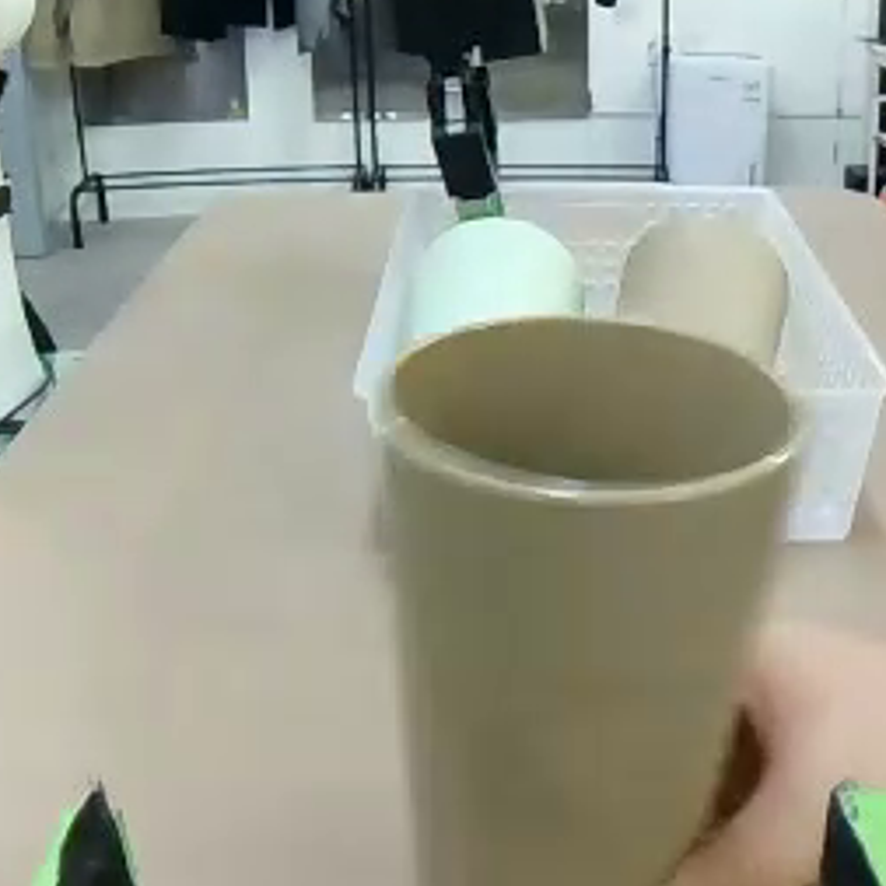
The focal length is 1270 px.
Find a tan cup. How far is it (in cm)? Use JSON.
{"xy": [548, 635], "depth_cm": 22.4}
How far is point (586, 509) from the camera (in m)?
0.210
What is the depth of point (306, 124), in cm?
428.0
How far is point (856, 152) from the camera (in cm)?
424.3
